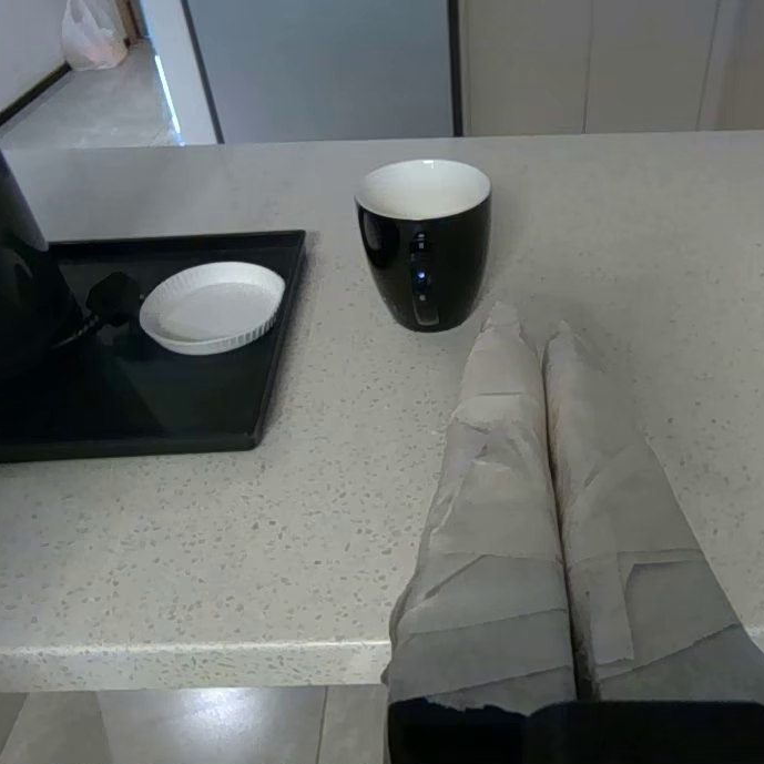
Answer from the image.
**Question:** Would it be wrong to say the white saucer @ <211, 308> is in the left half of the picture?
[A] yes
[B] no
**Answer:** B

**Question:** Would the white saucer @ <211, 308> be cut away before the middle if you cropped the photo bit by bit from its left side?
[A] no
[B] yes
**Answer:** B

